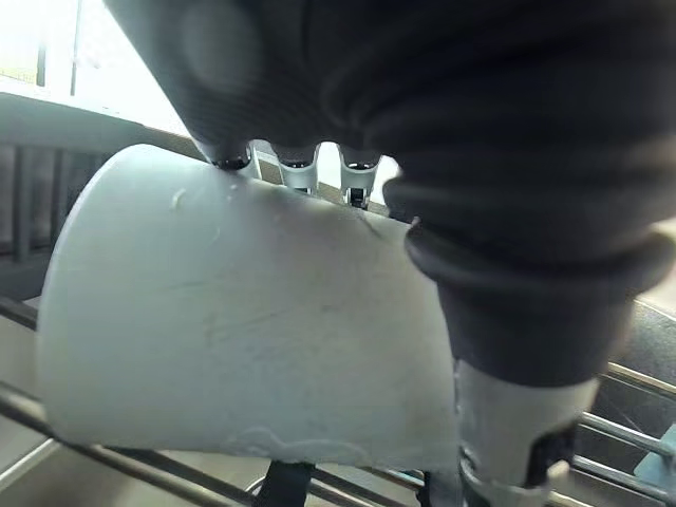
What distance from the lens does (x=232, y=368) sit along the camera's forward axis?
8.4cm

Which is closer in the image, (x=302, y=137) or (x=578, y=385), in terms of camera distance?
(x=578, y=385)

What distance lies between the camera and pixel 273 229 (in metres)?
0.094

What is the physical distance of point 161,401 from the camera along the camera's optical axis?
8.5cm

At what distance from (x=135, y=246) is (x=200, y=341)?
3.2cm

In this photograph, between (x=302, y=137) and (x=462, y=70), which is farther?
(x=302, y=137)

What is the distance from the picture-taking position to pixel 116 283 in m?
0.085

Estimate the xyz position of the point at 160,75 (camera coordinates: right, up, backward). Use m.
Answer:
(-0.043, 0.042, -0.073)

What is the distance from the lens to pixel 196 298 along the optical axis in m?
0.085

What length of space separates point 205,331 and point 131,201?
4.4 centimetres

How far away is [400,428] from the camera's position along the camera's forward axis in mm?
90

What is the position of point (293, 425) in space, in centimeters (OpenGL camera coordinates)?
(-1.5, -4.5, -8.8)

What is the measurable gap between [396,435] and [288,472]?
1.38 inches

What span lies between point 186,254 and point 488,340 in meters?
0.078

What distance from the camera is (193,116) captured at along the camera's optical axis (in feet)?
0.273

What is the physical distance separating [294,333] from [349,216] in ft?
0.129

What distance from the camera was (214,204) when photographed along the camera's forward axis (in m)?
0.095

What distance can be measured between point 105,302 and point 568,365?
10.8cm

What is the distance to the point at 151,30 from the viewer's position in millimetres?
62

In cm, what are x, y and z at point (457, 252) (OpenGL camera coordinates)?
(2.1, 0.2, -6.2)

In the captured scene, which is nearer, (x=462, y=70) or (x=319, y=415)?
(x=462, y=70)
